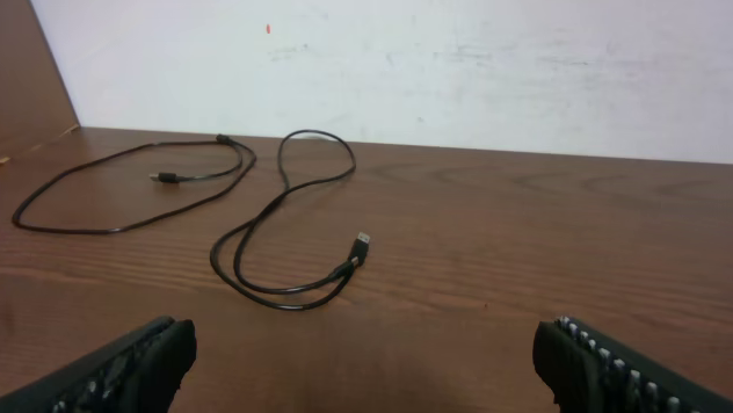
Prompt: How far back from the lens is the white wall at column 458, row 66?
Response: 54.3 centimeters

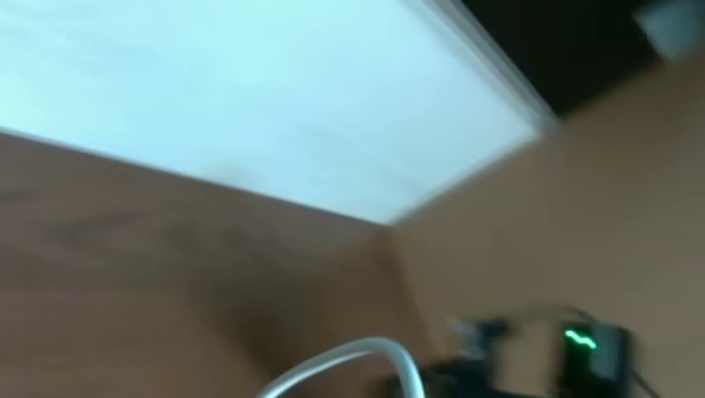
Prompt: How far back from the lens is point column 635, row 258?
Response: 93.4 centimeters

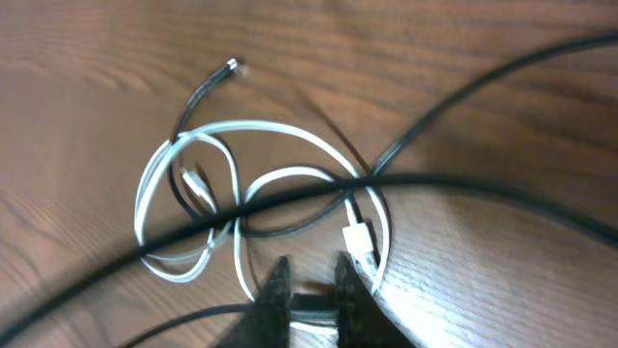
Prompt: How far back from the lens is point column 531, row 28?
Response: 14.5 centimeters

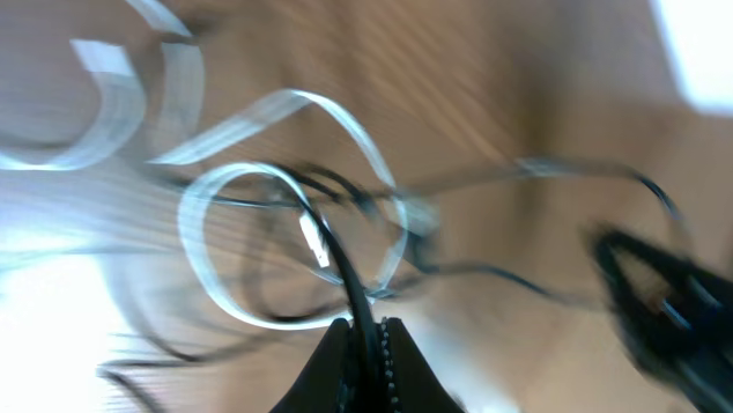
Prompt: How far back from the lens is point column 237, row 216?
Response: 30.0 centimeters

